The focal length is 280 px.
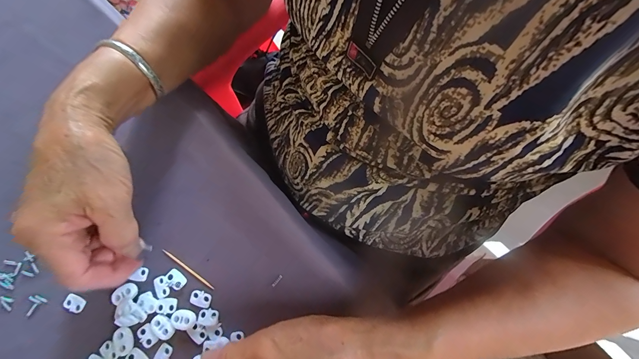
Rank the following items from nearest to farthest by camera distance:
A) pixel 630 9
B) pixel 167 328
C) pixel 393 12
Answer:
pixel 630 9
pixel 393 12
pixel 167 328

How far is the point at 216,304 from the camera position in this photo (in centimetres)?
25.1

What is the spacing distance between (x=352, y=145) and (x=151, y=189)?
7.71 inches

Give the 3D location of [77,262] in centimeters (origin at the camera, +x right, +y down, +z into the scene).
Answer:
(-16.7, 5.7, 19.7)

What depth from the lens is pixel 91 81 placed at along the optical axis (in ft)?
0.681

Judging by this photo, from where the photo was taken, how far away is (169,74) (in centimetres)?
26.3

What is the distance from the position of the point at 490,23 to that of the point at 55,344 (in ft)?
1.275

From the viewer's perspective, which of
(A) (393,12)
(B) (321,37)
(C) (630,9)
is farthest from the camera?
(B) (321,37)

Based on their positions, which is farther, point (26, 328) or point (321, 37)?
point (26, 328)

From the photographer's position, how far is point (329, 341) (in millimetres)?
178

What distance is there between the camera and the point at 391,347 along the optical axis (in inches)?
7.04

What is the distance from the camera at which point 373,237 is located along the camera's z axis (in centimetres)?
29.5

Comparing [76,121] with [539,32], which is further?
[76,121]

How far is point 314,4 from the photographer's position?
0.194 meters

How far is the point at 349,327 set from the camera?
0.609ft

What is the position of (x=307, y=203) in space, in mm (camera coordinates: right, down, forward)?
(-13, 26, 307)

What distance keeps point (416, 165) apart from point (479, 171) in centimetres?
4.6

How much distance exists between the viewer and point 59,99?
19.5cm

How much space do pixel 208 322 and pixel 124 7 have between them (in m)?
1.050

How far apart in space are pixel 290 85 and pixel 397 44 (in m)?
0.140

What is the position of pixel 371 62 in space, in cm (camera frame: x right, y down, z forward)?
(3.3, -7.4, 17.9)

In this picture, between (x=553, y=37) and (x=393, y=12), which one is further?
(x=393, y=12)

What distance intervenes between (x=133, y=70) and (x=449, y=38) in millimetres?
238
